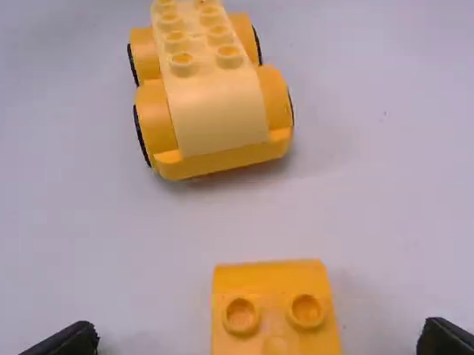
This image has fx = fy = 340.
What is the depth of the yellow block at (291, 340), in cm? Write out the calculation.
Actual size ≈ 3.0 cm
Edges: (212, 340), (338, 340)
Size in pixels = 338 - 212 = 126 px
Distance from the camera = focal length * actual size / size in pixels = 340 * 3.0 / 126 = 8.1 cm
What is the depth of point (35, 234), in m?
0.129
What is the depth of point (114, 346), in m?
0.104
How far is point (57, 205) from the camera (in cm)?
13.7
